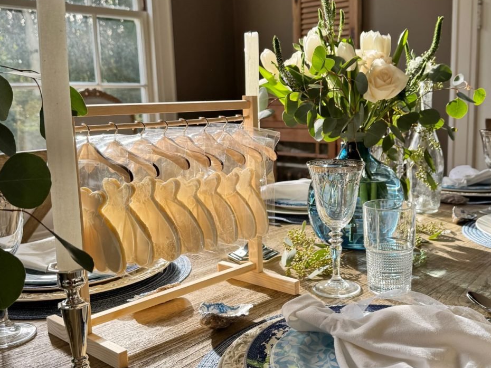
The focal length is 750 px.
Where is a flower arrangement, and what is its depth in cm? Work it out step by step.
Position in the image: (362, 86)
Opposite edges: (262, 54), (463, 115)
Apparent size = √((463 - 262)² + (115 - 54)²) = 210 px
Real size ≈ 36.8 cm
Depth = focal length × real size / apparent size = 750 × 36.8 / 210 = 131.4 cm
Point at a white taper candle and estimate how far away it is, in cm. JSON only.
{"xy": [60, 120], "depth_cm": 78.3}
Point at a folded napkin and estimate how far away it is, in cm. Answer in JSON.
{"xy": [423, 365], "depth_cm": 77.9}
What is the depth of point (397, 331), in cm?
82.6
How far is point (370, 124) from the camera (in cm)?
134.3
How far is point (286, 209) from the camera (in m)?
1.666
